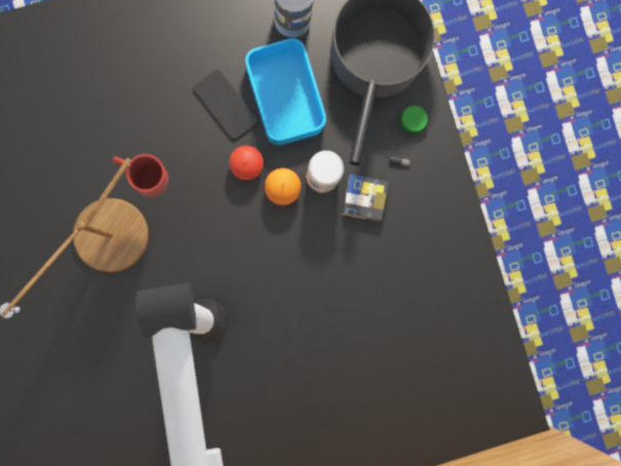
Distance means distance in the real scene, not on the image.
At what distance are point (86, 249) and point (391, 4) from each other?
0.798 m

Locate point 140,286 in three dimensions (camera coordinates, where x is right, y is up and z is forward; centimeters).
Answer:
(-34.5, -10.9, 155.6)

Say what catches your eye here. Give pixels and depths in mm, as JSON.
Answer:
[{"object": "pot", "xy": [380, 49], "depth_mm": 1611}, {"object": "bin", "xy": [285, 91], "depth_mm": 1596}, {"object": "phone", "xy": [225, 105], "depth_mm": 1582}, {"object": "box", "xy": [365, 197], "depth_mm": 1564}]

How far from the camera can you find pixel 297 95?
1.596 meters

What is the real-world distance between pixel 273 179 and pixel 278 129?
0.125 meters

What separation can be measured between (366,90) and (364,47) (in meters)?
0.164

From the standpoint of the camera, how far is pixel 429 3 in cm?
245.6

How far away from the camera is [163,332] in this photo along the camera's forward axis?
0.996 m

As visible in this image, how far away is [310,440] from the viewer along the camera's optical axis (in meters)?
1.551

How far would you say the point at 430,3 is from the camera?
8.057 feet

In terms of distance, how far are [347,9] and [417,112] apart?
251mm

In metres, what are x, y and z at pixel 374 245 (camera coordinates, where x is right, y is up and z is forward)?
(0.131, -0.026, 1.585)

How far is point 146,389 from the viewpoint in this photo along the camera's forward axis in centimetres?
154.2

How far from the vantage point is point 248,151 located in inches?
60.18

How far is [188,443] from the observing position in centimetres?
101.1
